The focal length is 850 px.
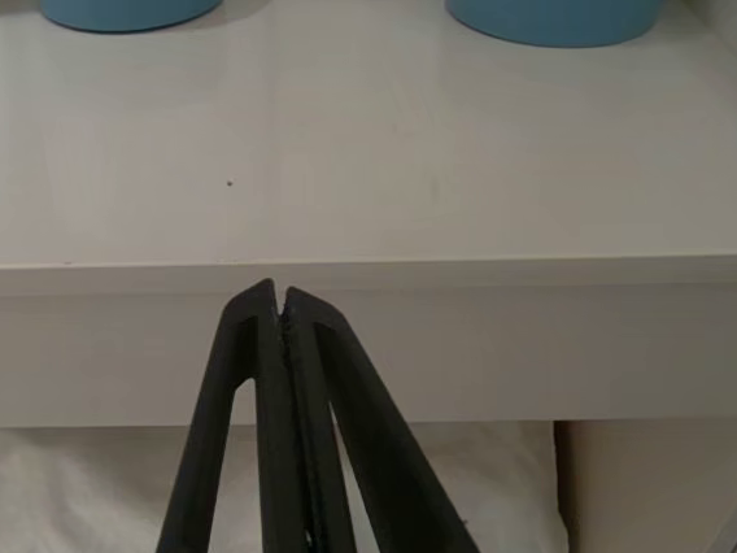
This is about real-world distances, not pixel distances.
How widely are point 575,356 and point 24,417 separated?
0.250m

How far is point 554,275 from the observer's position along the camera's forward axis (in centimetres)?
34.8

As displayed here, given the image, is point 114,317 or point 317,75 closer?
point 114,317

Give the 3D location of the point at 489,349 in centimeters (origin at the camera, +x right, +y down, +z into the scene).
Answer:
(5.0, 3.2, 37.3)

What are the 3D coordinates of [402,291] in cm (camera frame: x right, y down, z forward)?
(1.2, 0.6, 34.4)

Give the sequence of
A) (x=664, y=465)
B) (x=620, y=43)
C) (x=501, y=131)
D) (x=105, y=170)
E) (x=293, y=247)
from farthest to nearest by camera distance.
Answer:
(x=664, y=465), (x=620, y=43), (x=501, y=131), (x=105, y=170), (x=293, y=247)

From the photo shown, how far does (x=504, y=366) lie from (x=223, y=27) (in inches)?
10.30

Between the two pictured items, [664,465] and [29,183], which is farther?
[664,465]

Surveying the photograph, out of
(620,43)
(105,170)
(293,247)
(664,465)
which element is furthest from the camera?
(664,465)

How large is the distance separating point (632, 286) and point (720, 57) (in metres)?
0.189

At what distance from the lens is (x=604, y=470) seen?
63.5 cm

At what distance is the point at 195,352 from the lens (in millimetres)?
354

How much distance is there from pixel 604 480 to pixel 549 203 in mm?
332

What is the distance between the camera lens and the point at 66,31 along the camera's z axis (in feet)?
1.591

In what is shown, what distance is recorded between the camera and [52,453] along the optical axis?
57.6 cm

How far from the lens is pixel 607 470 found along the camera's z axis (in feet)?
2.070

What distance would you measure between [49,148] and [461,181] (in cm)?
18.8

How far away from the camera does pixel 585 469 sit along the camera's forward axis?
664 mm

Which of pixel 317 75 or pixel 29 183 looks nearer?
pixel 29 183

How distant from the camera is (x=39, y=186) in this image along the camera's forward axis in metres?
0.358

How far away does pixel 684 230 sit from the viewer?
361 millimetres

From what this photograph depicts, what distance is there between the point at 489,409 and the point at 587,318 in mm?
65

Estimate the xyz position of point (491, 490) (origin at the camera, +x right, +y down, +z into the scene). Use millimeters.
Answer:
(89, 160, 645)
